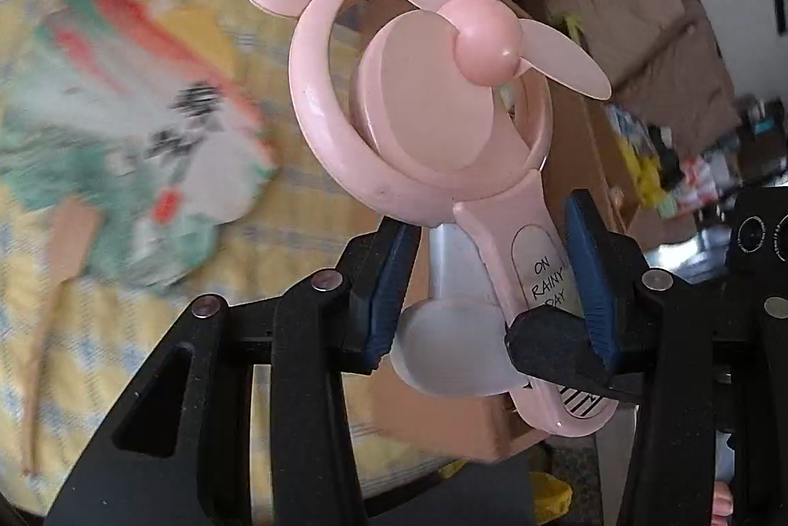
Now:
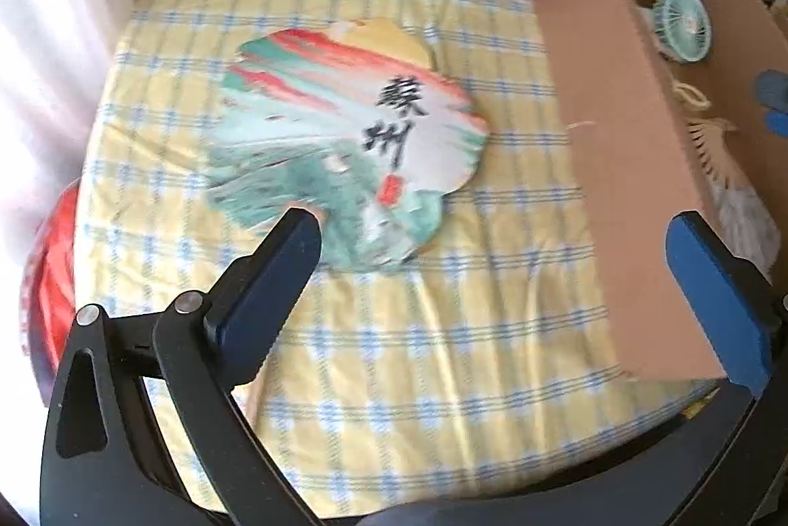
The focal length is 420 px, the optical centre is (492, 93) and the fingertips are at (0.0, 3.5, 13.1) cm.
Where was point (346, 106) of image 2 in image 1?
[141, 100]
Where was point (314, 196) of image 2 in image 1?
[94, 193]
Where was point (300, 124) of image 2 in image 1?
[94, 106]
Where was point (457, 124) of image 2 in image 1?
[247, 149]
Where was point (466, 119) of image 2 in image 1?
[258, 146]
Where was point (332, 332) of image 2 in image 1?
[98, 345]
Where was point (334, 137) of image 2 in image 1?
[122, 133]
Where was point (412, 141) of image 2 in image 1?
[200, 157]
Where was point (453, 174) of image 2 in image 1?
[233, 203]
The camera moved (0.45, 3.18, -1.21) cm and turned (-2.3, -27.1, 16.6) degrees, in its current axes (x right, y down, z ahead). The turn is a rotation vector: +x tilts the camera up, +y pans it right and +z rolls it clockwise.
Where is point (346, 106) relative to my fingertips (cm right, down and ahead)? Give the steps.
Same point in image 1: (141, 100)
Lens distortion: too large to triangulate
Estimated depth ~ 28.2 cm
Right of the camera ~ -10.2 cm
Down from the camera ~ 0.9 cm
From the fingertips = (right, down, depth) - fingertips = (-10.2, 0.9, 28.2) - (0.0, 3.5, 13.1) = (-10.2, -2.6, 15.1) cm
Is that point where the fingertips would close? no
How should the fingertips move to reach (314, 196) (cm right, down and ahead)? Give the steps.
Same point in image 1: (94, 193)
Lens distortion: too large to triangulate
Estimated depth ~ 23.8 cm
Right of the camera ~ -11.0 cm
Down from the camera ~ 6.3 cm
From the fingertips = (right, down, depth) - fingertips = (-11.0, 6.3, 23.8) - (0.0, 3.5, 13.1) = (-11.0, 2.8, 10.7) cm
Is that point where the fingertips would close? no
